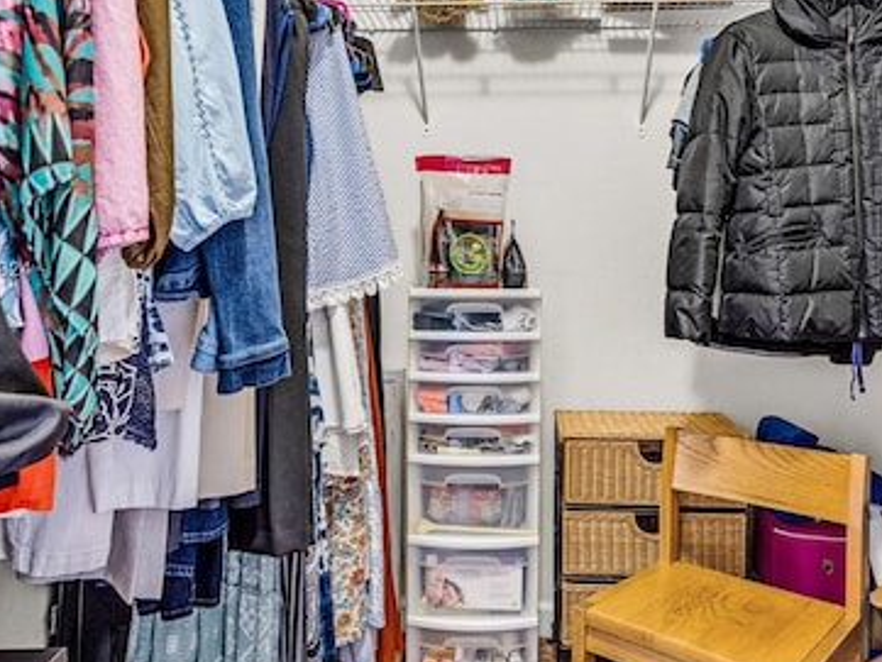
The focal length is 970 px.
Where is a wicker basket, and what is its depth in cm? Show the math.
Pixel: (638, 423)
Edges: (555, 423), (743, 431)
Apparent size = √((743 - 555)² + (431 - 423)²) = 188 px
Real size ≈ 44.3 cm
Depth = focal length × real size / apparent size = 970 × 44.3 / 188 = 228.6 cm
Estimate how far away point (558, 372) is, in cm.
249.1
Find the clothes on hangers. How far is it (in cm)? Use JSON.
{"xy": [841, 174], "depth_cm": 165.4}
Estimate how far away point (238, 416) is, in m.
1.246
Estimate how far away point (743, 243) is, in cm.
169.8
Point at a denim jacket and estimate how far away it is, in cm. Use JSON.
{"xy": [240, 240], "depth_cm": 107.7}
